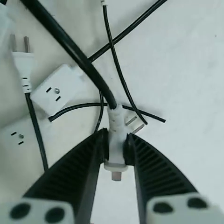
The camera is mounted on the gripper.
the white plug at (115,133) vs the outlet sockets at (61,89) nearer: the white plug
the surface at (61,185) depth value: 9.0cm
depth at the surface at (23,187): 26.2cm
the outlet sockets at (61,89) / the white plug at (115,133) distance: 10.0cm
the surface at (123,199) to the surface at (64,169) depth separation: 16.6cm
the surface at (176,98) ↔ the surface at (61,185) distance: 17.1cm
lens-to-surface at (176,98) distance: 22.6cm
depth of the surface at (151,125): 23.6cm
